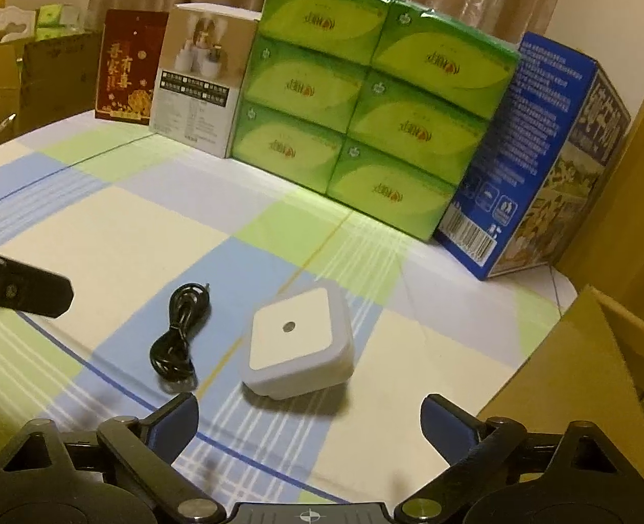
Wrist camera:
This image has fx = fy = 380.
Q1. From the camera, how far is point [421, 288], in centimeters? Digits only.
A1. 35.3

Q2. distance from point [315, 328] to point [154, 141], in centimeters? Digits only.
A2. 37.6

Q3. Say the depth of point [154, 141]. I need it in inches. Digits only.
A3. 17.5

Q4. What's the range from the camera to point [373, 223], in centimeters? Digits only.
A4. 42.8

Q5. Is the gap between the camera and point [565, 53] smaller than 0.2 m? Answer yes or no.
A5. No.

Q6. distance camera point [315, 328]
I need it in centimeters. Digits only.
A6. 20.1

